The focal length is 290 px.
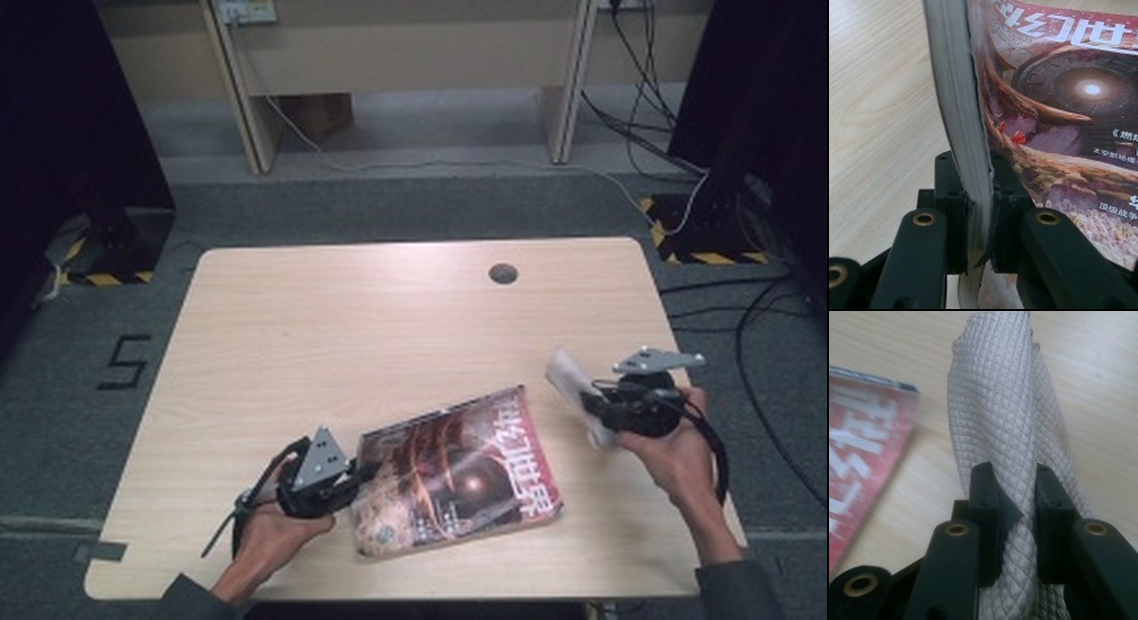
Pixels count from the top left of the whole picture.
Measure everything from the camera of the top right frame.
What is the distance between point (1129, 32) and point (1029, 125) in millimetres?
127

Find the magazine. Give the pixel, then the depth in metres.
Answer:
[1088, 127], 0.179 metres

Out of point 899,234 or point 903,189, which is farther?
point 903,189

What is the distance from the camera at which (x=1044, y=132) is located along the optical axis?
0.176 metres

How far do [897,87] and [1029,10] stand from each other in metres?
0.140

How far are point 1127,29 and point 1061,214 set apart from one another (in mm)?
217

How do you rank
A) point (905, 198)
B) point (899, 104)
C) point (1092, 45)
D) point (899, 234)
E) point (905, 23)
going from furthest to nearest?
point (905, 23) → point (1092, 45) → point (899, 104) → point (905, 198) → point (899, 234)

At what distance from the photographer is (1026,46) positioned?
226mm

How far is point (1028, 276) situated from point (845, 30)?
277 mm

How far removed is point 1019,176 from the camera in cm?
15.3

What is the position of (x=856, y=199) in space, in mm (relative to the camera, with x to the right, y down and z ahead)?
(-71, 25, 151)

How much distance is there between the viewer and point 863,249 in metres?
0.135

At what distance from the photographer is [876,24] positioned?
26.4cm

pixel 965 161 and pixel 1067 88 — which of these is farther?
pixel 1067 88

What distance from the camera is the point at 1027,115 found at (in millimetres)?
184

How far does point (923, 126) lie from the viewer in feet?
0.605

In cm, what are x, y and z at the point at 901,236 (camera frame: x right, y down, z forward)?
(-1.9, 1.9, 6.3)

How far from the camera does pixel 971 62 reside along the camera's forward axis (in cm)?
6.2
